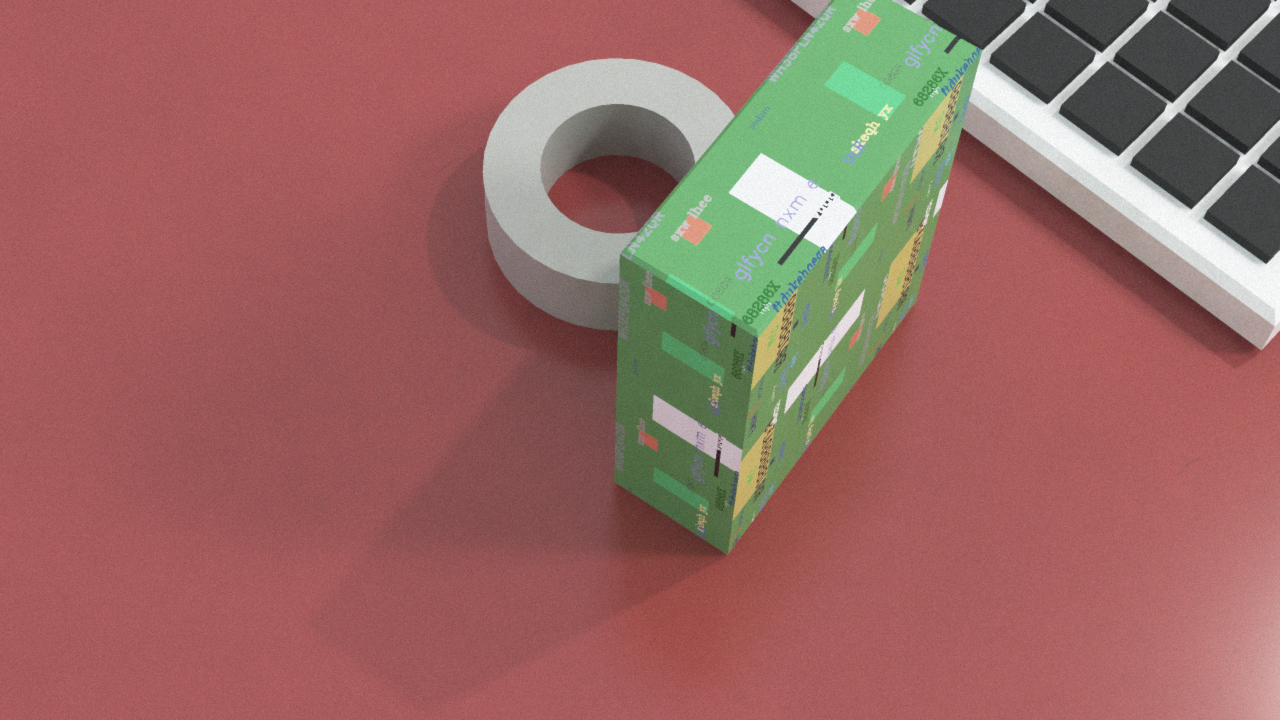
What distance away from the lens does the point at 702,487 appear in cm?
40.6

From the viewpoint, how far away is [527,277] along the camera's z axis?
0.442 m

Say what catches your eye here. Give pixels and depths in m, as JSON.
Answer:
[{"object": "box", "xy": [784, 262], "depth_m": 0.353}]

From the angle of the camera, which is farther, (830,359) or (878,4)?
(830,359)

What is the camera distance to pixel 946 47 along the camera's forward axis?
375 mm

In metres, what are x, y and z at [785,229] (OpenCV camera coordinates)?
(0.024, -0.022, 0.356)

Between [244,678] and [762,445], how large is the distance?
108 millimetres

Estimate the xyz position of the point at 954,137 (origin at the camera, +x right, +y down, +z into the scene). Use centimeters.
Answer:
(5.7, -4.1, 39.5)

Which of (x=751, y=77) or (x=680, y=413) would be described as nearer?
(x=680, y=413)

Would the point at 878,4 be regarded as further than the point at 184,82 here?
No

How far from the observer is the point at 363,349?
0.444 meters

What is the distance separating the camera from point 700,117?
0.451 metres

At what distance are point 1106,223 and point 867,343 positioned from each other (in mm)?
65

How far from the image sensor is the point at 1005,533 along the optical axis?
42.7cm

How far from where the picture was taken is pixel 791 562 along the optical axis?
42.3 centimetres

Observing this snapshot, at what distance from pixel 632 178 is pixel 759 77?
1.54 inches

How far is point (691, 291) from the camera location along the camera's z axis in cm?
35.0
